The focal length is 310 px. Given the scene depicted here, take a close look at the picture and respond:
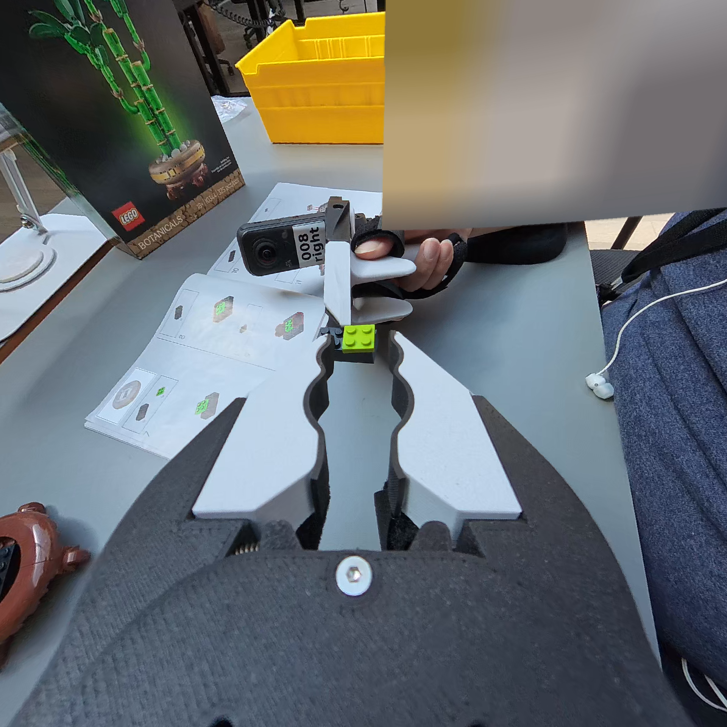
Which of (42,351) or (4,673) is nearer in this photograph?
(4,673)

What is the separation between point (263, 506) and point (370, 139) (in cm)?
56.4

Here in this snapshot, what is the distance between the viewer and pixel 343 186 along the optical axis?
0.43 m

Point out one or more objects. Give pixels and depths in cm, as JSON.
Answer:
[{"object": "open instruction booklet", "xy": [216, 354], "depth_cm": 29.6}, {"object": "earbud", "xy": [598, 387], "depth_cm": 23.5}, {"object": "lime green plate", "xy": [359, 338], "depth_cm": 15.0}, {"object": "yellow bin", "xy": [314, 78], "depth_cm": 42.4}, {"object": "grey table", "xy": [492, 334], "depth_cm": 27.9}]

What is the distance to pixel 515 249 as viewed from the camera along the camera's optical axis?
31.2 cm

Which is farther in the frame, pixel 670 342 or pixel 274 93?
pixel 274 93

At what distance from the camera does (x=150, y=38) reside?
0.30 meters

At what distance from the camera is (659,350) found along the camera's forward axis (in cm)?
20.9

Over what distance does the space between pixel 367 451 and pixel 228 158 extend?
0.44m

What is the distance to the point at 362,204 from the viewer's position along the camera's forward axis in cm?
40.3

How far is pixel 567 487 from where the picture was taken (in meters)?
0.07

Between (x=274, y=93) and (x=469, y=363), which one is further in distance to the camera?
(x=274, y=93)

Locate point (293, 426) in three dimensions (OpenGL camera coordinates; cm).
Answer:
(-1.9, -1.7, -8.4)

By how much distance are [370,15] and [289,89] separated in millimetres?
215

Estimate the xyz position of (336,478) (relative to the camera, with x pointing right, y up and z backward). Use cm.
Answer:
(-2.0, -8.5, -22.7)

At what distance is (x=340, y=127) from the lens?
1.553 feet

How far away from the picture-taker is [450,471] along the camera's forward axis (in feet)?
0.23

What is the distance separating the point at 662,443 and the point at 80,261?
2.019 ft
